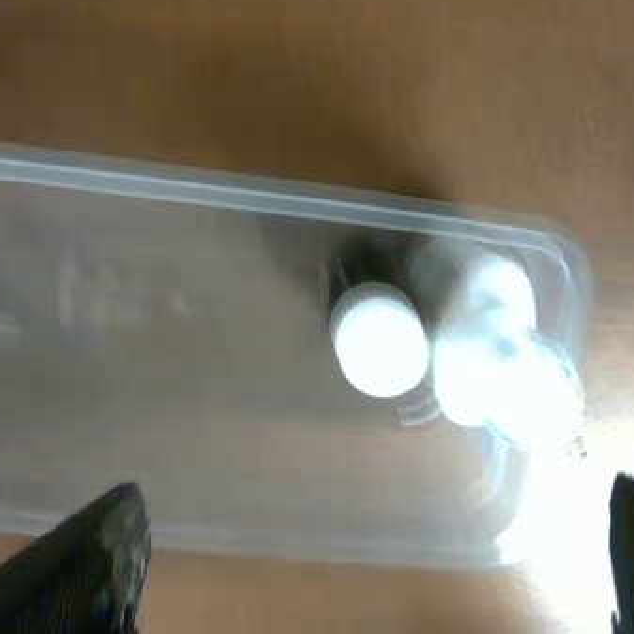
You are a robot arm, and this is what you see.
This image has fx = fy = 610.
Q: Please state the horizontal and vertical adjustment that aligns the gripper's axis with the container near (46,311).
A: Left 0.156 m / down 0.063 m.
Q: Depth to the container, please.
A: 0.303 m.
